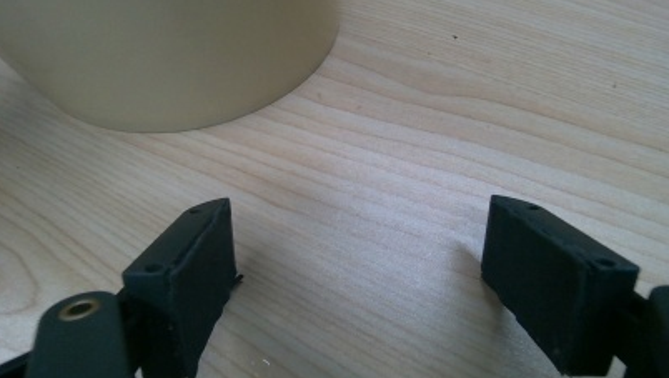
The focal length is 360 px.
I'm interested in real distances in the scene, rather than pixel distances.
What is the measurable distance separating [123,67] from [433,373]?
0.388 ft

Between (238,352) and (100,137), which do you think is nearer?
(238,352)

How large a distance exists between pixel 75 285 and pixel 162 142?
0.173ft

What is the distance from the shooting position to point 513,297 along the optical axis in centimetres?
7.8

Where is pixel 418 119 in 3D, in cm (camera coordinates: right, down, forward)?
(3.1, -2.6, 13.3)

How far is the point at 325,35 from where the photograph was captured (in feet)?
0.463

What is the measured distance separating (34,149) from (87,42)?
2.21 inches

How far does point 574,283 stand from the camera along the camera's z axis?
0.199ft

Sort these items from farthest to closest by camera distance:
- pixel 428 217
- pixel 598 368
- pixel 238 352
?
pixel 428 217, pixel 238 352, pixel 598 368

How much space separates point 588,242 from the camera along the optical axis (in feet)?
0.213

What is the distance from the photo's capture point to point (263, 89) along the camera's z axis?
0.128 m

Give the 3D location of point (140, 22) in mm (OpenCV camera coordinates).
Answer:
(-49, -42, 91)

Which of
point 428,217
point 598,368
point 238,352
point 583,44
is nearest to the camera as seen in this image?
point 598,368

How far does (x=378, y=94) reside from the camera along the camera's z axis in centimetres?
13.9

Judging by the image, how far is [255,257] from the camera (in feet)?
0.348

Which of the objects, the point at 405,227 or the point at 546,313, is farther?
the point at 405,227

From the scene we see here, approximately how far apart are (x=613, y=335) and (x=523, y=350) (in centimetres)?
3.8

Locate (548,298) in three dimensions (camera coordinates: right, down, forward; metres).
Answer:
(0.040, 0.020, 0.067)

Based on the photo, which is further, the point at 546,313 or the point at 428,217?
the point at 428,217

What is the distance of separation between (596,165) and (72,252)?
170 mm

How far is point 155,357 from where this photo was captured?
62mm

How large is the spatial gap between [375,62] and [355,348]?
10.9cm

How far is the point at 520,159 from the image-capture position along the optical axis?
4.91 inches
